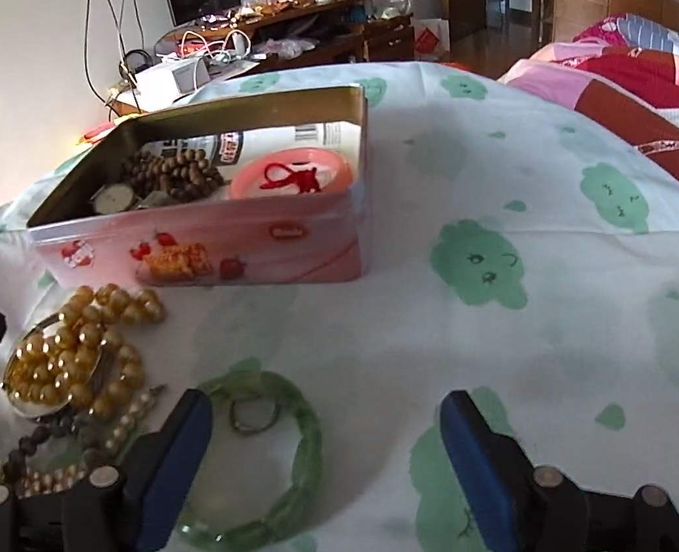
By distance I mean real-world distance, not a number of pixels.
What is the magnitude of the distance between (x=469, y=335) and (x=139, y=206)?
0.665 feet

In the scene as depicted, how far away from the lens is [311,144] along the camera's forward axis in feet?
0.944

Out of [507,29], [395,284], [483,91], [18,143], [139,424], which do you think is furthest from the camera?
[507,29]

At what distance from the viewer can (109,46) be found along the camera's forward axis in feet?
3.743

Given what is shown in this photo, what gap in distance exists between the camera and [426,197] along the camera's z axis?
23.1 cm

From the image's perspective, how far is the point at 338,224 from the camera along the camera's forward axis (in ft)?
0.552

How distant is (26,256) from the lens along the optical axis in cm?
23.2

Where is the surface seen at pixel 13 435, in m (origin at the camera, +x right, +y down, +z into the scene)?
(-0.158, 0.076, 0.136)

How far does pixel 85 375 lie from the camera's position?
0.147m

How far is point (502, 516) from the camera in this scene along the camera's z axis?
6.5cm

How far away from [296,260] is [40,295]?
175 mm

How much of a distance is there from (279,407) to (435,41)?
2886mm

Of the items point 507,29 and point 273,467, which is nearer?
point 273,467

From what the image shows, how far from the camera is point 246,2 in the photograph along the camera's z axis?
4.044 feet

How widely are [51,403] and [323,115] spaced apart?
0.255 meters

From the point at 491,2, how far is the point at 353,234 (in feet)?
14.173

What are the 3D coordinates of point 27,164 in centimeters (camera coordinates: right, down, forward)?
(-113.6, -42.7, 111.0)

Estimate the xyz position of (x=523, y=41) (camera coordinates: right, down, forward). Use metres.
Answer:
(1.719, -2.176, 2.988)

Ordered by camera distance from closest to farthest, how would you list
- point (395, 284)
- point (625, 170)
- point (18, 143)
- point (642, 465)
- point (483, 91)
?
point (642, 465)
point (395, 284)
point (625, 170)
point (483, 91)
point (18, 143)

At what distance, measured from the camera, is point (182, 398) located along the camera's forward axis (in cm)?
10.0

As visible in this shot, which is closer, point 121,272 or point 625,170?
point 121,272

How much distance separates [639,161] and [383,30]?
177.7 centimetres
